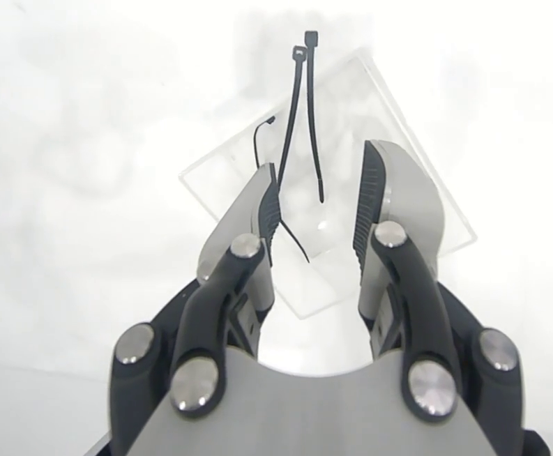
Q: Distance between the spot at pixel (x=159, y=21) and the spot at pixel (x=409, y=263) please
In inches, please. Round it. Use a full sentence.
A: Taking depth into account, the spot at pixel (x=159, y=21) and the spot at pixel (x=409, y=263) are 6 in apart.
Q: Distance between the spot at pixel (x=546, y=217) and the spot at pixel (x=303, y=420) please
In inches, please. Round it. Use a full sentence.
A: Taking depth into account, the spot at pixel (x=546, y=217) and the spot at pixel (x=303, y=420) are 7 in apart.
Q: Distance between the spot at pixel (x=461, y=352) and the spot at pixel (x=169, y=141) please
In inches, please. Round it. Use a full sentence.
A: Taking depth into account, the spot at pixel (x=461, y=352) and the spot at pixel (x=169, y=141) are 7 in apart.
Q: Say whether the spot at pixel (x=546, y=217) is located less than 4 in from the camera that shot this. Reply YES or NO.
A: NO
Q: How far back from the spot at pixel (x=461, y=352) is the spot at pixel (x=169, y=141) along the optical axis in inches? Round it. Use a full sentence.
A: Seen from the camera, the spot at pixel (x=169, y=141) lies further off than the spot at pixel (x=461, y=352) by about 4 in.
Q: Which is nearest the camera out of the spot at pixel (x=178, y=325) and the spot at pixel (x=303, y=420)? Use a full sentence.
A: Between the spot at pixel (x=178, y=325) and the spot at pixel (x=303, y=420), the lens is nearest to the spot at pixel (x=303, y=420).
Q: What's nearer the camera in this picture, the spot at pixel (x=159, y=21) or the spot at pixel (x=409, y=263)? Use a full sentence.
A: For the spot at pixel (x=159, y=21) versus the spot at pixel (x=409, y=263), closer to the camera is the spot at pixel (x=409, y=263).
